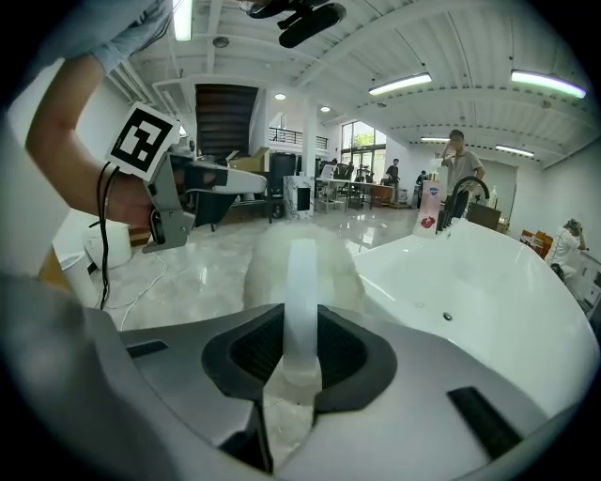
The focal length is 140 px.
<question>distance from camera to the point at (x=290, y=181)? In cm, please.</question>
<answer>247.7 centimeters.</answer>
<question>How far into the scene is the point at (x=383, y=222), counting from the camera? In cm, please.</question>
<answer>276.8 centimeters.</answer>
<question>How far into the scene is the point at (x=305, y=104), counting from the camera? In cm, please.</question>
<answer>246.2 centimeters.</answer>
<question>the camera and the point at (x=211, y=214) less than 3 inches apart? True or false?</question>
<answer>False.</answer>
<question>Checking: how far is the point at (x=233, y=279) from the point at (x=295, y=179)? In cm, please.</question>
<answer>196.6 centimeters.</answer>
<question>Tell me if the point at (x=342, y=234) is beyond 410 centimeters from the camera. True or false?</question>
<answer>False.</answer>
